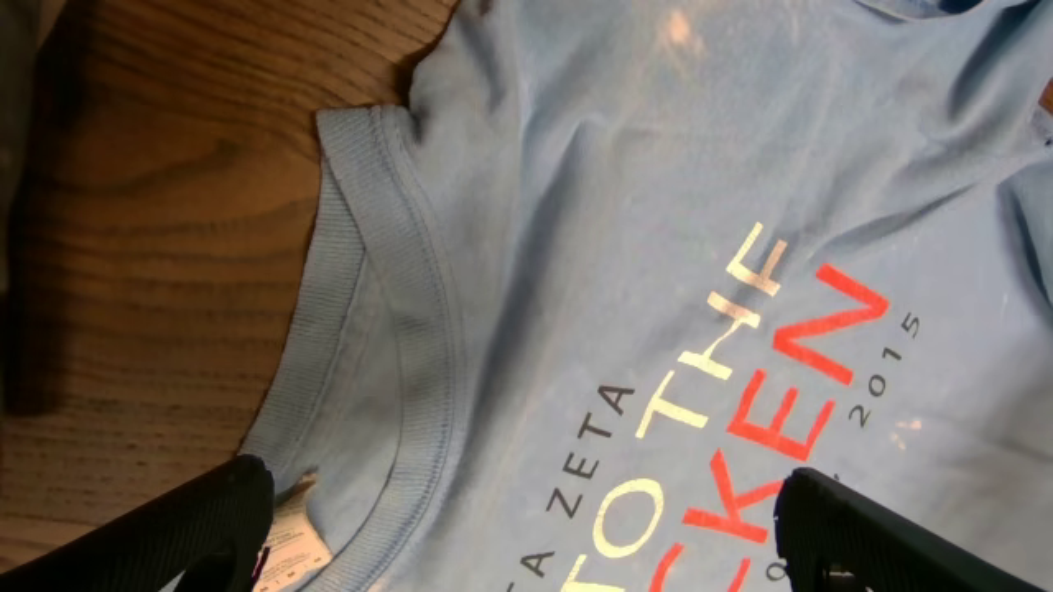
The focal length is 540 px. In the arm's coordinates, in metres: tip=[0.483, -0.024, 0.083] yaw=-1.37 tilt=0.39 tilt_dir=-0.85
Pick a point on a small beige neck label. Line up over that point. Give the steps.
Small beige neck label: pixel (301, 556)
Where the gripper would land: (436, 332)
Gap right in the image ≈ -0.048 m
Gap up in the image ≈ -0.072 m
Image right, in the arm's axes = (cos(yaw), sin(yaw)) = (cos(-1.37), sin(-1.37)) = (0.199, -0.980)
Image up, in the arm's axes = (-sin(yaw), cos(yaw)) = (0.980, 0.199)
Move = gap right * image right + gap up * image up = -0.048 * (0.199, -0.980) + (-0.072) * (0.980, 0.199) = (-0.080, 0.033) m
Goal = tip + move = (0.483, -0.024) + (-0.080, 0.033) = (0.403, 0.009) m
Length of the move = sqrt((-0.080)^2 + 0.033^2) = 0.087 m
Lined up before the move (within 0.02 m)? 0.087 >= 0.02, so no
